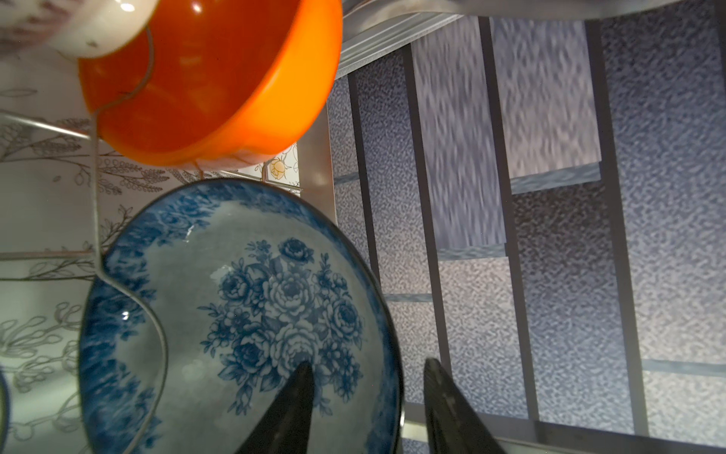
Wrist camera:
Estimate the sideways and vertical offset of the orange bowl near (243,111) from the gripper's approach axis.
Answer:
37 millimeters to the left, then 83 millimeters up
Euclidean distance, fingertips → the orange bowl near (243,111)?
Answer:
about 93 millimeters
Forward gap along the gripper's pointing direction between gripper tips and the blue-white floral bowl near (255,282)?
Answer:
about 38 millimeters
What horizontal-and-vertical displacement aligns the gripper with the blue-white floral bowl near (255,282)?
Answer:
55 millimeters to the left, then 10 millimeters up
